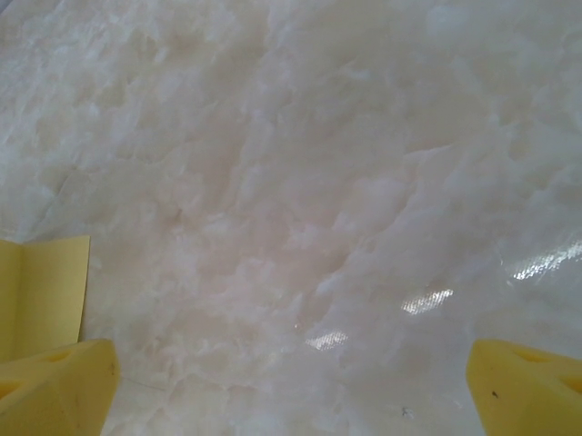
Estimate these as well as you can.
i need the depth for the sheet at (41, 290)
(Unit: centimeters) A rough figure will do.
Approximately 29 centimeters.
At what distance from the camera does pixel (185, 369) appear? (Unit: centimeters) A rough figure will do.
Approximately 22 centimeters.
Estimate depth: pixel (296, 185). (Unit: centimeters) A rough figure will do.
Approximately 21 centimeters.
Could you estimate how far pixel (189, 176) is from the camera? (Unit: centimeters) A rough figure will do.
Approximately 24 centimeters.
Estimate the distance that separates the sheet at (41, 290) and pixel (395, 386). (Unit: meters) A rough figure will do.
Approximately 0.28 meters.
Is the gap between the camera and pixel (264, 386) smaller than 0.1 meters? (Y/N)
N.
